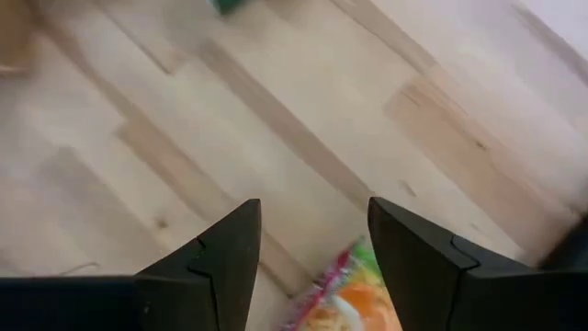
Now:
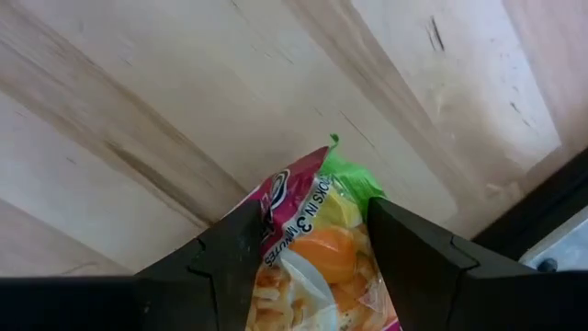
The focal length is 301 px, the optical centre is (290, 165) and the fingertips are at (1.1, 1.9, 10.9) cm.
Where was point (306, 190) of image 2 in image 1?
[344, 262]
